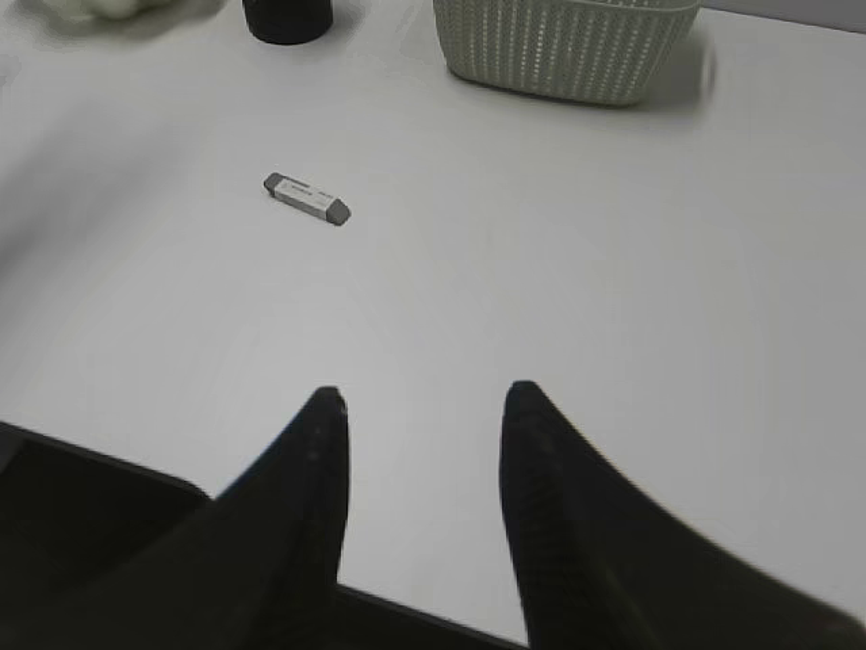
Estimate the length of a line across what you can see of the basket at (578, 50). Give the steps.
True size ~ 16.9 cm
Edge pixels: (444, 52), (669, 52)
Apparent size = 669 - 444 = 225 px
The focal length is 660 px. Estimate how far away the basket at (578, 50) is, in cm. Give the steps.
Depth = focal length * true size / apparent size = 660 * 16.9 / 225 = 49.6 cm
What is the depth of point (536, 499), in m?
0.094
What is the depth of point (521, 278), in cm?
42.7
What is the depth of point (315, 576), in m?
0.090
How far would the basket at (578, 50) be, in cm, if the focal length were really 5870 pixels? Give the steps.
Depth = focal length * true size / apparent size = 5870 * 16.9 / 225 = 440.9 cm
